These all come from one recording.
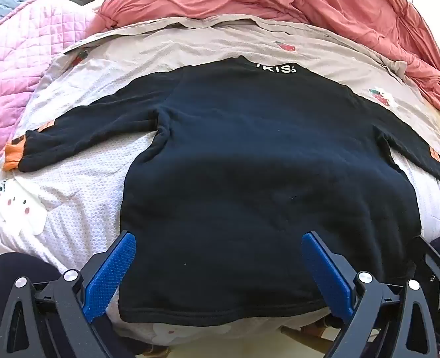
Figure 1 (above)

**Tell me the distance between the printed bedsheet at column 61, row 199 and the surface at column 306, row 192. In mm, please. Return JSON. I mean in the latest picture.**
{"answer_mm": 309}

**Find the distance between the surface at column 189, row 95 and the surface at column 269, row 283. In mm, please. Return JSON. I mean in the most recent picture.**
{"answer_mm": 289}

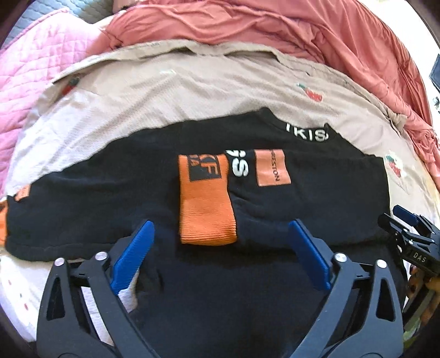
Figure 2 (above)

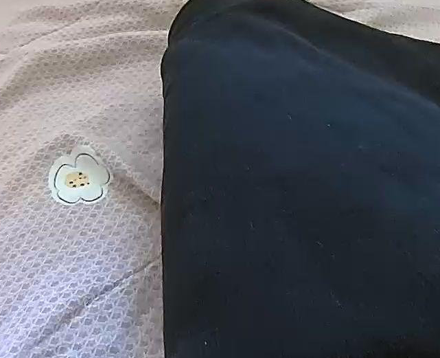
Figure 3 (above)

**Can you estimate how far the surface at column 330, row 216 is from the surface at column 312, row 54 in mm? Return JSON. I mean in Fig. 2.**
{"answer_mm": 549}

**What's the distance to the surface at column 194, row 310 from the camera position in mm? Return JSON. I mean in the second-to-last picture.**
{"answer_mm": 104}

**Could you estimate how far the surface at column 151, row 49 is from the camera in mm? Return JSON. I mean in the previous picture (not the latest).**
{"answer_mm": 297}

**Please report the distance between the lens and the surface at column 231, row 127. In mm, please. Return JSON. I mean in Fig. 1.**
{"answer_mm": 273}

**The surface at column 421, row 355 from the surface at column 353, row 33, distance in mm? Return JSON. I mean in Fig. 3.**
{"answer_mm": 158}

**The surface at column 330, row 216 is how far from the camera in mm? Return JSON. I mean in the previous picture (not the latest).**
{"answer_mm": 171}

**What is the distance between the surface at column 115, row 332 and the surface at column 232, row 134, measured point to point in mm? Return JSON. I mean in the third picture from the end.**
{"answer_mm": 297}

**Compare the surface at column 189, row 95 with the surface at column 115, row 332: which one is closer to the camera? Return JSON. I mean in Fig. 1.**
{"answer": "surface at column 115, row 332"}

